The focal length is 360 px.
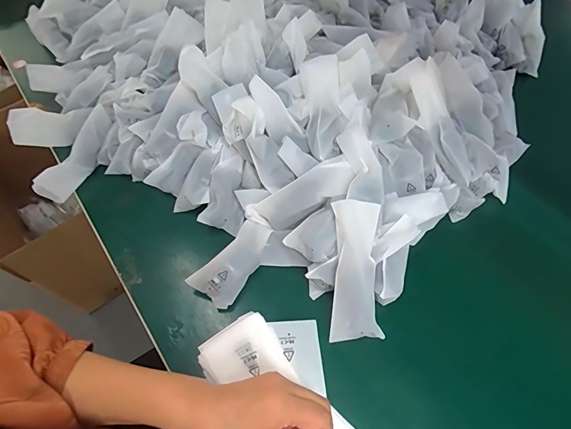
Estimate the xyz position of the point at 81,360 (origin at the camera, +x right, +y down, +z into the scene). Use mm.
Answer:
(-194, 138, 340)

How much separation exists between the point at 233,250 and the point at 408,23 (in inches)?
20.37

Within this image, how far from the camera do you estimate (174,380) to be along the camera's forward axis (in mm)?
329

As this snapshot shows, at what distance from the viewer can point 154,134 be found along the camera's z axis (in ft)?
1.63

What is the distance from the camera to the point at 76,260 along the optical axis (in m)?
1.02

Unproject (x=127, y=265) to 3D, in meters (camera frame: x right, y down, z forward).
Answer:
(-0.202, 0.065, 0.458)

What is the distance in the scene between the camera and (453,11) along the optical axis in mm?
648

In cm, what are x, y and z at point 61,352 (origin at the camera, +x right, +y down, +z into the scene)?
(-21.0, 12.9, 33.6)

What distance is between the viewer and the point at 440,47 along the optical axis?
2.065ft

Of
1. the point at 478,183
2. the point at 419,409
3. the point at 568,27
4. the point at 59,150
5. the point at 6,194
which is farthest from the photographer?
the point at 6,194

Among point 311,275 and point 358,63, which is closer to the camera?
point 311,275

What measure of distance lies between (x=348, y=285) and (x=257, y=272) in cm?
11.4

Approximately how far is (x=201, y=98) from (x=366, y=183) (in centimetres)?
25.9

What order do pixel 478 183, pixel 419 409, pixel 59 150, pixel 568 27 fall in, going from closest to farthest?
1. pixel 419 409
2. pixel 478 183
3. pixel 59 150
4. pixel 568 27

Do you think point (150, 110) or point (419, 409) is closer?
point (419, 409)

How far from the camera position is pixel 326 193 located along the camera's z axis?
1.427 ft

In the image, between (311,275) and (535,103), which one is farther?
(535,103)

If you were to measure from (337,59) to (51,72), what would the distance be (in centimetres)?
45.0

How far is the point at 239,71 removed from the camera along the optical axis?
0.51 m

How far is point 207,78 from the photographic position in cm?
49.1

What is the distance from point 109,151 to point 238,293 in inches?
11.29

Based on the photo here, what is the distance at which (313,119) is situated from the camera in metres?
0.49

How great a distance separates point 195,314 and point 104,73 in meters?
0.41
